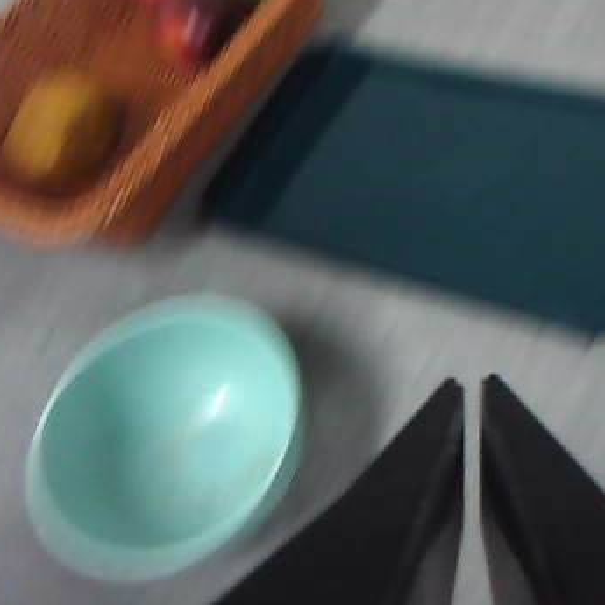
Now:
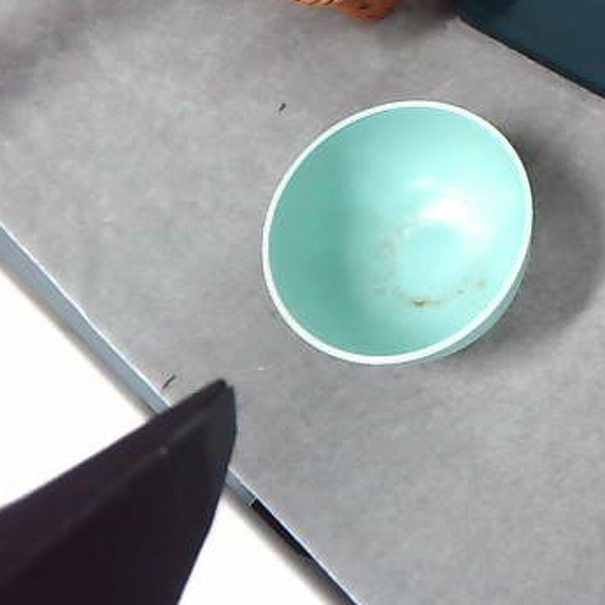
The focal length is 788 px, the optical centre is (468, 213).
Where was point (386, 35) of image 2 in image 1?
[147, 256]
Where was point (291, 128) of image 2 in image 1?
[58, 360]
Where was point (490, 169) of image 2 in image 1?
[259, 356]
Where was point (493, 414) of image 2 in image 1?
hidden
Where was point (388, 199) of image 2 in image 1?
[165, 408]
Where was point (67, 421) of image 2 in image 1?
out of view
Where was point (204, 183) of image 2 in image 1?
out of view
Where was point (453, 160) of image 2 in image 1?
[224, 356]
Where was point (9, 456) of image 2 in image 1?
out of view
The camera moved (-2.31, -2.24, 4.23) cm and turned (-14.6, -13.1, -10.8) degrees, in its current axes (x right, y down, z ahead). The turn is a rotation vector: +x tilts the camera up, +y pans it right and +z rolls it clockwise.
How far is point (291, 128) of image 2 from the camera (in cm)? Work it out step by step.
Match in image 1: (58, 360)
Lens distortion: small
Without the rotation = (58, 360) rotated by (14.6, 13.1, 10.8) degrees = (267, 98)
Parallax in y = 98 - 128 = -30 px
Pixels from centre = 98 - 213 = -115 px
Depth = (focal length · move down - pixels from centre · move ahead) / parallax = (788 · (-2.24) - (-115) · 4.23) / (-30) = (-1765.12 - (-486.45)) / (-30) = -1278.67 / (-30) = 42.6 cm
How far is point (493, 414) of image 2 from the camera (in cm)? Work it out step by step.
Match in image 1: hidden, so can't triangulate
Estimated depth ≈ 34.6 cm
